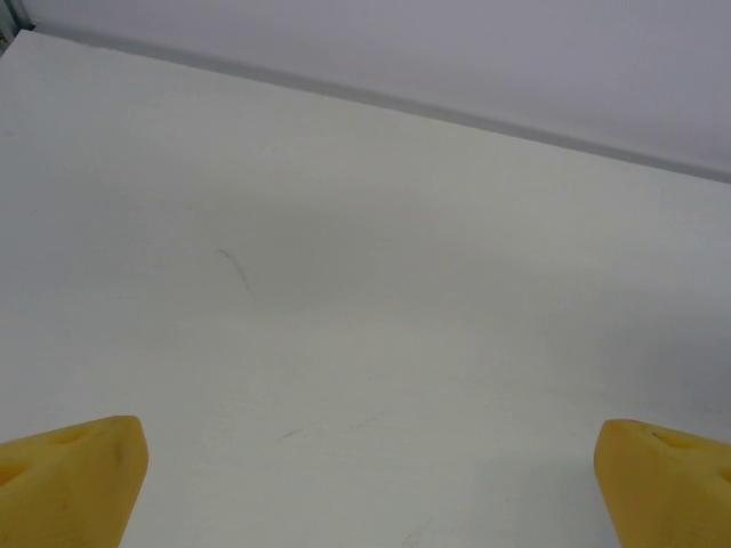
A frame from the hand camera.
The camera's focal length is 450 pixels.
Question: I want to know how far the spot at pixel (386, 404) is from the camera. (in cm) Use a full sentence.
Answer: The distance from the camera to the spot at pixel (386, 404) is 31.8cm.

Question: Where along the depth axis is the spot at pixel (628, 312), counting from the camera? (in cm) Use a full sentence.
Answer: The spot at pixel (628, 312) is at a depth of 40.3cm.

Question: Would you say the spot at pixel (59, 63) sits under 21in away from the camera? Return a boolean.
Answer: true

